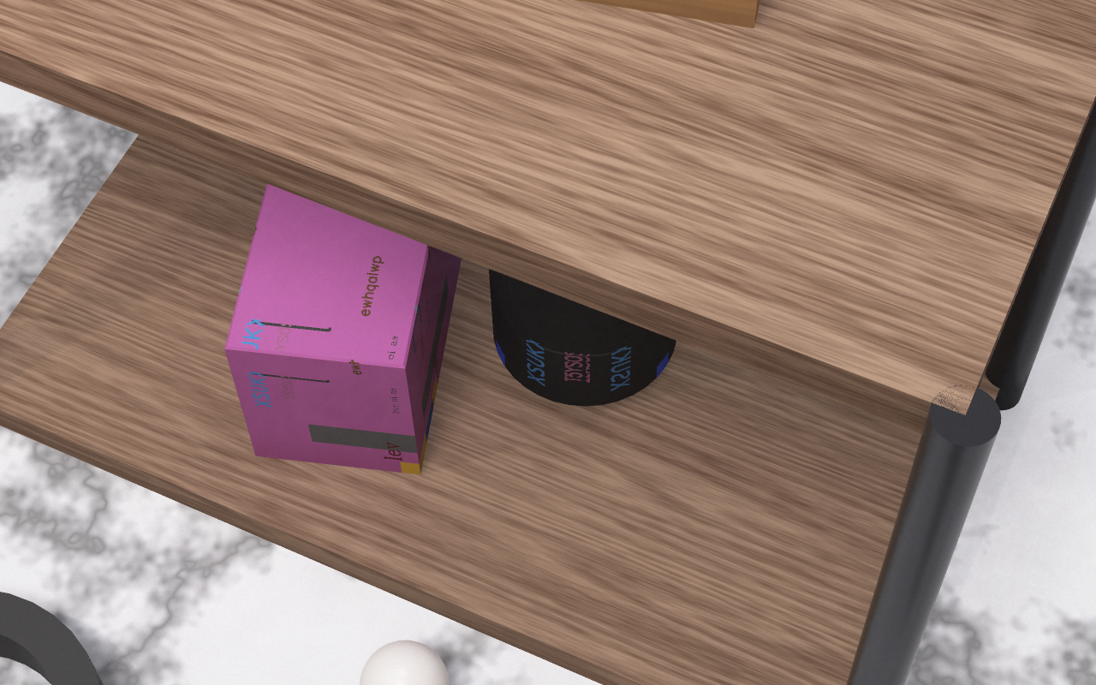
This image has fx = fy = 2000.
At what distance from the camera does the point at (x=749, y=539) appear? 70.4 centimeters
What's the distance to the point at (x=686, y=123) from the camera position? 50.0 centimeters
I'm trying to tell which is farther from the camera, the point at (x=783, y=642) or the point at (x=666, y=78). the point at (x=783, y=642)
The point at (x=426, y=249) — depth? 67.9 centimeters
Camera-to-point at (x=342, y=628) range? 70.5 centimeters
Depth to the point at (x=711, y=138), please. 49.8 centimeters
dist the point at (x=426, y=249) to the point at (x=711, y=138)? 20.0 centimeters
